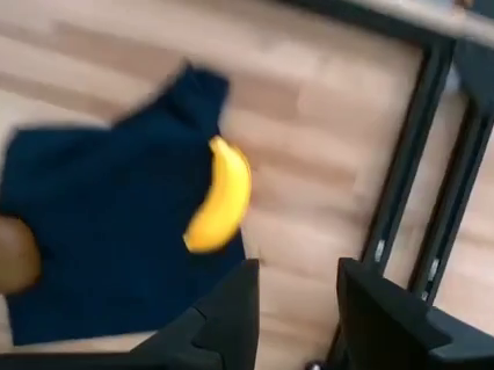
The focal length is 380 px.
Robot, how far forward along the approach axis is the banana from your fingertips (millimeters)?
206 millimetres.
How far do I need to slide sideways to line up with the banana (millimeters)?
53 millimetres to the left.
